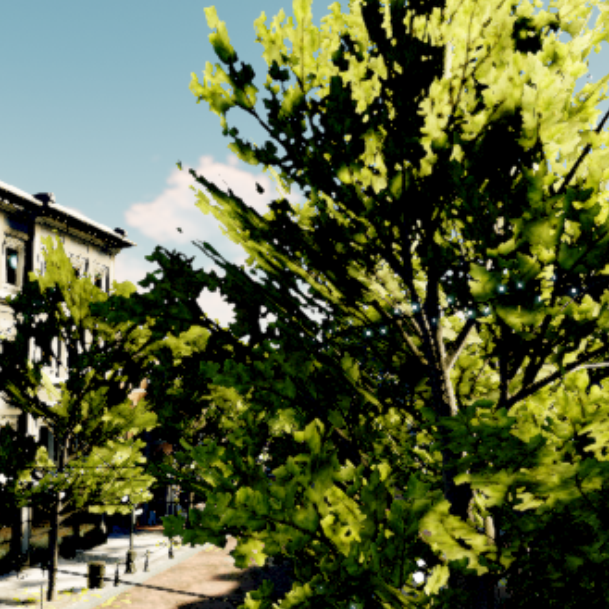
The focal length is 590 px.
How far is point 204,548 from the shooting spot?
25550 mm

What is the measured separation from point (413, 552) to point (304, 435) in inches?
49.5

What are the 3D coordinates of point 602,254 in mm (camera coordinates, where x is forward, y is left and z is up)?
(3815, -1742, 261)

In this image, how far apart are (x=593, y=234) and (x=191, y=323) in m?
2.70

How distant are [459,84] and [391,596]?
12.2 ft

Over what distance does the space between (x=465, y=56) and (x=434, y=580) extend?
3.77 meters

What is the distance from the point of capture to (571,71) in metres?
3.51

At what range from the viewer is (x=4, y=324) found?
827 inches

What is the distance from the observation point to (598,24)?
341cm

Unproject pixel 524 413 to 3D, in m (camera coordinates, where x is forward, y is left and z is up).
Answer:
(5.60, -1.99, -1.04)

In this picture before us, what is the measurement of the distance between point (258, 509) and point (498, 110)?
133 inches

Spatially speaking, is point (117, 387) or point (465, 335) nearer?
point (465, 335)

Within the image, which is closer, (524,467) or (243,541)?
(243,541)

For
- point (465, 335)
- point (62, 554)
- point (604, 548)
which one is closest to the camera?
point (604, 548)

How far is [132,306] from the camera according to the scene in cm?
437

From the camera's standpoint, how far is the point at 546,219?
377cm

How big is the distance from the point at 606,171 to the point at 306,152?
2.23 metres

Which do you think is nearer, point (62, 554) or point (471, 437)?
point (471, 437)

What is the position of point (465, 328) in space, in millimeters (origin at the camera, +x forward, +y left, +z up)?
(5320, -1361, -245)

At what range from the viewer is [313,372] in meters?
5.46

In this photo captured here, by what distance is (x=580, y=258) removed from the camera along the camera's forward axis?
3.85m

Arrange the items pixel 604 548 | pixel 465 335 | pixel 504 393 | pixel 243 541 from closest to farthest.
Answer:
pixel 243 541
pixel 604 548
pixel 504 393
pixel 465 335

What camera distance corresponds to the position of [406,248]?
4822mm
